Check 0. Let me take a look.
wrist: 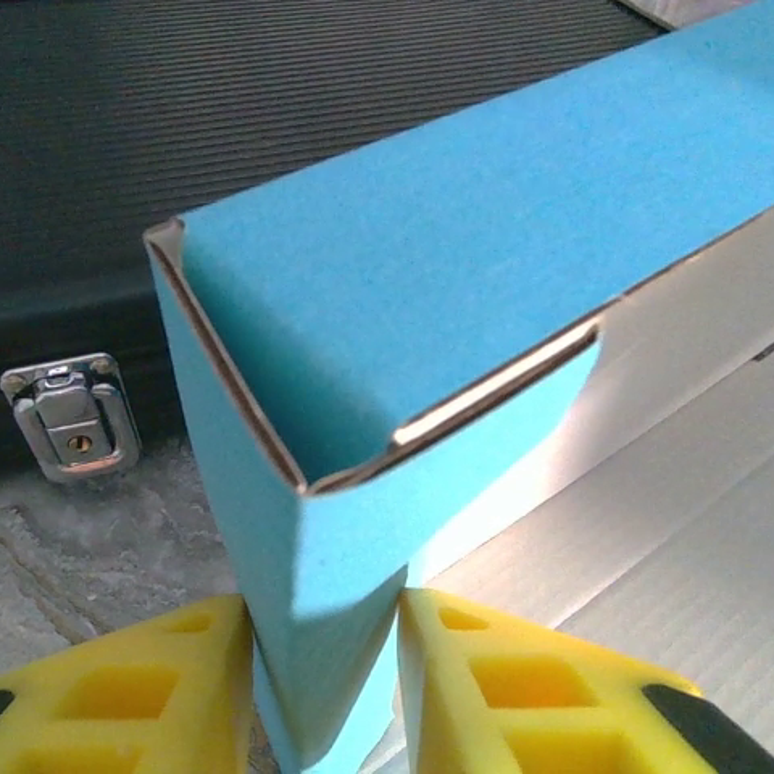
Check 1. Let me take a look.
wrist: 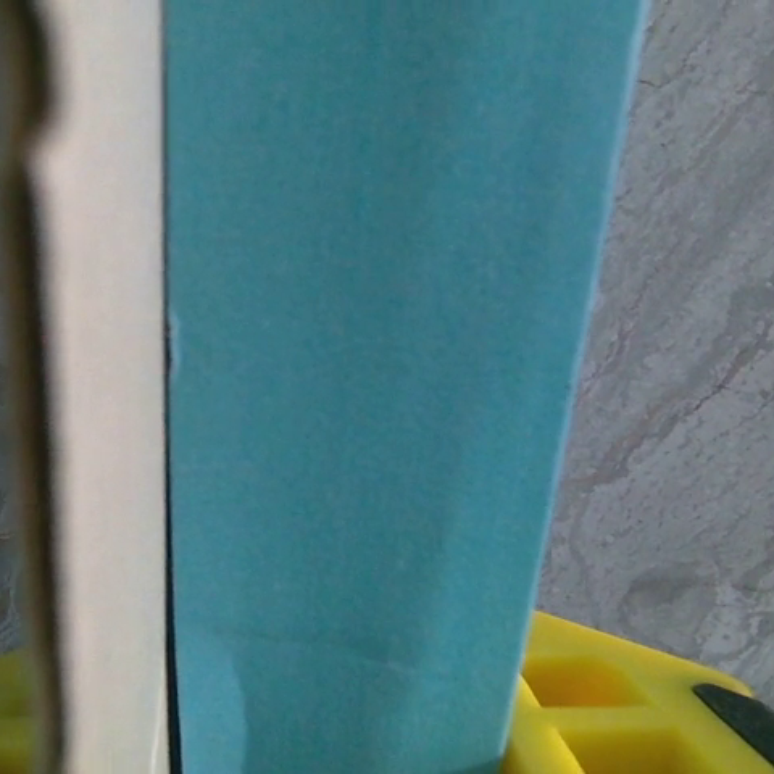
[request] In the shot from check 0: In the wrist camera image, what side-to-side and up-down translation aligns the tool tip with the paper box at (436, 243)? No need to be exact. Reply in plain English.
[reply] 1 cm right and 6 cm up.
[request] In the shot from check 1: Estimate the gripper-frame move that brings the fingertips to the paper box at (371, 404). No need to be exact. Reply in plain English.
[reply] Approximately 0 cm right, 5 cm up and 2 cm back.
